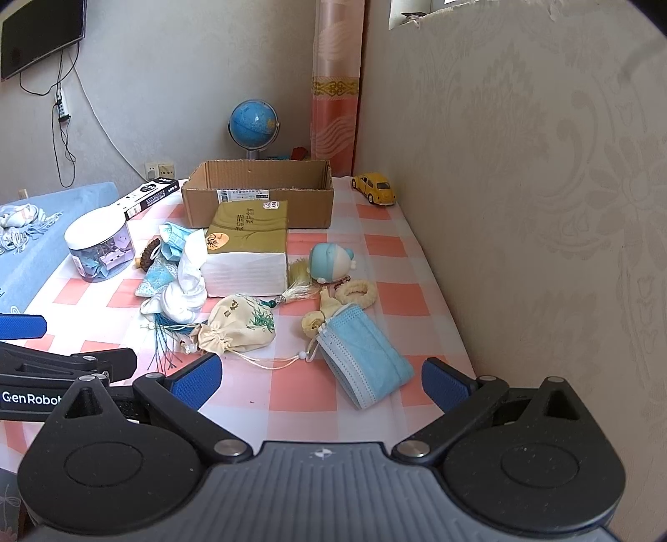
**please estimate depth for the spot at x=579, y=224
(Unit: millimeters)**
154 mm

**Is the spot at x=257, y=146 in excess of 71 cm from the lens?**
Yes

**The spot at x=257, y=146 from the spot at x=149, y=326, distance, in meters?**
1.069 m

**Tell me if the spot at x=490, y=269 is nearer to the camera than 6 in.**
No

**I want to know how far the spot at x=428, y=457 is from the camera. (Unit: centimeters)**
5.3 cm

